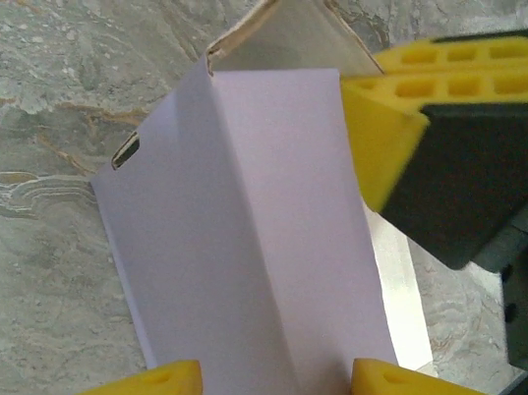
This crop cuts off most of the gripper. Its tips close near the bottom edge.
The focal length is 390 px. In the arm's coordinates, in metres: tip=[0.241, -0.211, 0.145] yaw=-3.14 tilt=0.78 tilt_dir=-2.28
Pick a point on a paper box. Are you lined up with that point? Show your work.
Paper box: at (252, 267)
Going straight down, the gripper lands at: (274, 381)
Gap right in the image ≈ -0.007 m
Gap up in the image ≈ 0.027 m
Image right, in the arm's axes = (cos(yaw), sin(yaw)) = (cos(-3.14), sin(-3.14)) = (-1.000, -0.002)
Image up, in the arm's axes = (-sin(yaw), cos(yaw)) = (0.002, -1.000)
Move = gap right × image right + gap up × image up = -0.007 × (-1.000, -0.002) + 0.027 × (0.002, -1.000) = (0.007, -0.027) m
Target = tip + move = (0.241, -0.211) + (0.007, -0.027) = (0.248, -0.238) m
Length of the move = √(0.007² + (-0.027)²) = 0.028 m
Lined up (within 0.02 m)? 0.028 ≥ 0.02, so no
